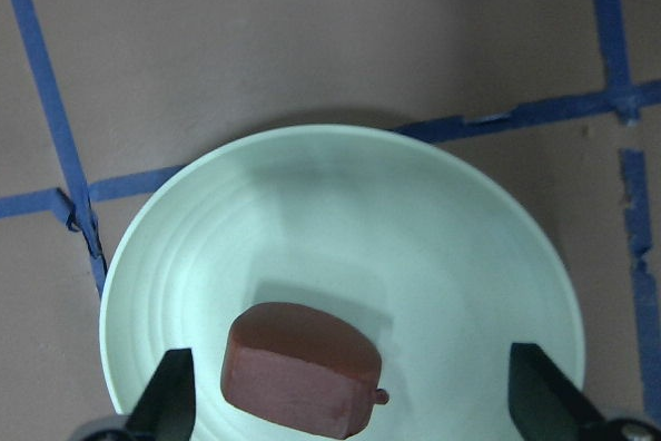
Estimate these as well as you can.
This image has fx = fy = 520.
Question: What distance lies between the reddish-brown bun at pixel (302, 368) and the tips of the gripper, in inches? Use a full sentence.
Answer: The reddish-brown bun at pixel (302, 368) lies roughly 1.4in from the fingertips.

